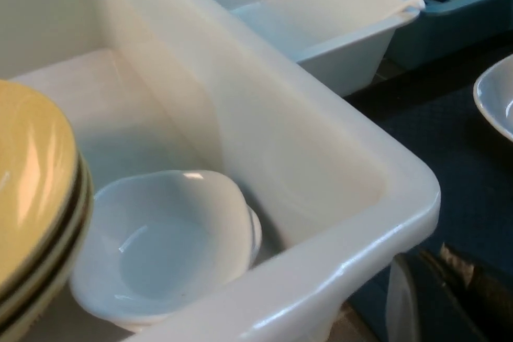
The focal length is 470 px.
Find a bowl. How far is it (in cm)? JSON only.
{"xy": [173, 244], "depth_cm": 36.1}
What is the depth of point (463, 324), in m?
0.085
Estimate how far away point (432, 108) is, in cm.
49.3
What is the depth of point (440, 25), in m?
0.459
